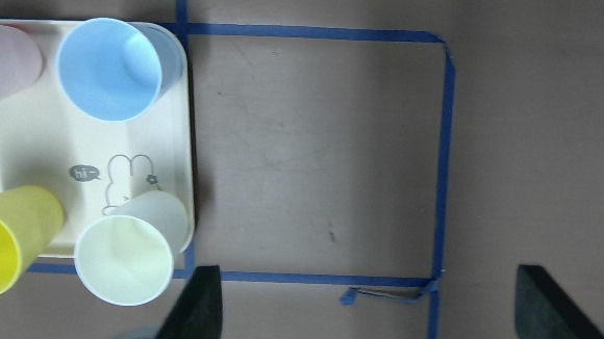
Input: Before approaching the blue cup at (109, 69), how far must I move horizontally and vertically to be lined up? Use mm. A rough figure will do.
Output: Left: 208 mm, up: 56 mm.
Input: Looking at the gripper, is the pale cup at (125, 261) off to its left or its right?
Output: Left.
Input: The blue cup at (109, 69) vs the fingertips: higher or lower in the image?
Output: Higher.
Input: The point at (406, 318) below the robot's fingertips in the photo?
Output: Yes.
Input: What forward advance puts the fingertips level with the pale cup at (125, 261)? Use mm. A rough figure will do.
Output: About 253 mm.
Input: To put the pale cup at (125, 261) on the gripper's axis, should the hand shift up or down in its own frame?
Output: Down.
